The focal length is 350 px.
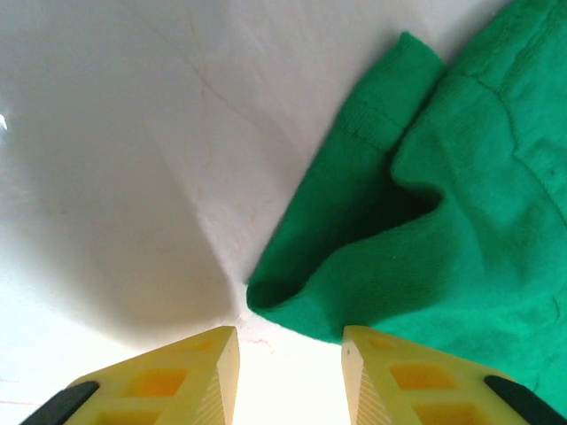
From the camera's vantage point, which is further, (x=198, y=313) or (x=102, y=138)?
(x=198, y=313)

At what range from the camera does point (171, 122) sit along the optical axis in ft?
0.219

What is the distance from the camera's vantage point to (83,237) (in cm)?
7.3

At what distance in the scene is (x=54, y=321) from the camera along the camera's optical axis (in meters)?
0.081

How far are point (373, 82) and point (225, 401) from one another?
0.258 ft

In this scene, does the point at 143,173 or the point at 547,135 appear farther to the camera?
the point at 547,135

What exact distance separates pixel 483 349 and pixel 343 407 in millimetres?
62

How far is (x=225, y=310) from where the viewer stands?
9.7cm

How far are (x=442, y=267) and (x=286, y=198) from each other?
0.138ft

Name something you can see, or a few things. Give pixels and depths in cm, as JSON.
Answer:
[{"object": "curled sleeve", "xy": [354, 257], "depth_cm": 8.5}]

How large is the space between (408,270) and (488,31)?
0.061 meters

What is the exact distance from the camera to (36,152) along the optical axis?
0.202 ft

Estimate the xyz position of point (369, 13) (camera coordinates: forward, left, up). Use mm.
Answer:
(68, -17, 39)

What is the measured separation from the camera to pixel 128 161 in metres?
0.068

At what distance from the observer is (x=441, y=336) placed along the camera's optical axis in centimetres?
11.8

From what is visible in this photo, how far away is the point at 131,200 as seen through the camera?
0.072 m

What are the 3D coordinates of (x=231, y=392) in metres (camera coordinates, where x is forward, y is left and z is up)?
(0.086, 0.013, -0.045)

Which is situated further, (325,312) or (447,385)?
(325,312)
